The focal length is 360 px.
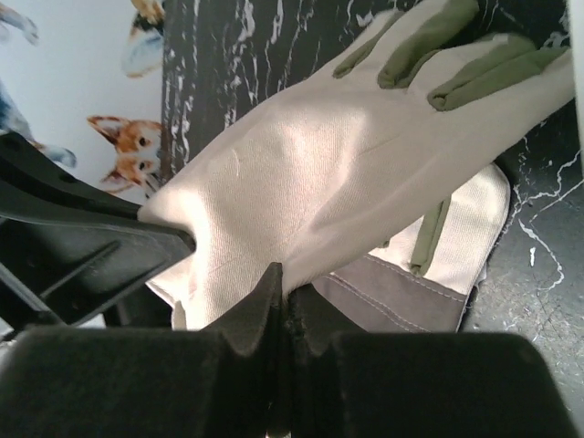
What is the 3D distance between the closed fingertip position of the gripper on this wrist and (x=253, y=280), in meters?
0.016

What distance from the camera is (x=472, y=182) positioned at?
0.685 feet

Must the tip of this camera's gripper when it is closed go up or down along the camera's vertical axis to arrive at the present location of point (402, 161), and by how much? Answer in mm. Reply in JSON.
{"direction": "up", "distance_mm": 42}

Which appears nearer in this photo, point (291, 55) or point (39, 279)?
point (39, 279)

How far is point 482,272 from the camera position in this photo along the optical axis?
0.224 meters

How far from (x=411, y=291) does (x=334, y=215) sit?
14.4 centimetres

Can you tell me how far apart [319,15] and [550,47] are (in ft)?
0.590

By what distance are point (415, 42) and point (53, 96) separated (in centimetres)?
57.2

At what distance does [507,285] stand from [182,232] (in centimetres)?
18.9

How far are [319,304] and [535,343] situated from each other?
7.06 inches

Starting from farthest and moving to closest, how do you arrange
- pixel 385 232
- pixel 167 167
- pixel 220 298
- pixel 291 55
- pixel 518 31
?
pixel 167 167, pixel 291 55, pixel 518 31, pixel 220 298, pixel 385 232

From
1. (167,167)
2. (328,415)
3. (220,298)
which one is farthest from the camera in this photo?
(167,167)

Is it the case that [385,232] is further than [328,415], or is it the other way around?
[385,232]

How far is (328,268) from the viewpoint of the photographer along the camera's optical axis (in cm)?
12.3

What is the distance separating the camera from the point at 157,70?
62.2 cm

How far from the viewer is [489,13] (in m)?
0.198

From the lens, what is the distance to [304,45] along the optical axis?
0.314 m

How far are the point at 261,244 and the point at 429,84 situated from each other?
0.338 ft

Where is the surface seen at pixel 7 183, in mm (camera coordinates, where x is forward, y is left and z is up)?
(168, 135, 19)

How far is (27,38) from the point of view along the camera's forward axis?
1.638 ft

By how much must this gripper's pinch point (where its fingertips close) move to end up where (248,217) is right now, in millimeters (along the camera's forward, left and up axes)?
(7, 17, 22)

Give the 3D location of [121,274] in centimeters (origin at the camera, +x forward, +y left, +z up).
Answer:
(17.9, 8.6, -2.6)

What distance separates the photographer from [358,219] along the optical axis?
130 millimetres

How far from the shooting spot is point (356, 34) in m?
0.269

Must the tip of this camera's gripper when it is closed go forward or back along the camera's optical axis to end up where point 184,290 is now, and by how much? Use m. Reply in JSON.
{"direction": "forward", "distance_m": 0.023}

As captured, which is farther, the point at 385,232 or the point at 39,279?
the point at 39,279

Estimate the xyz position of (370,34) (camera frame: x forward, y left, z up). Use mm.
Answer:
(227, -49, 121)
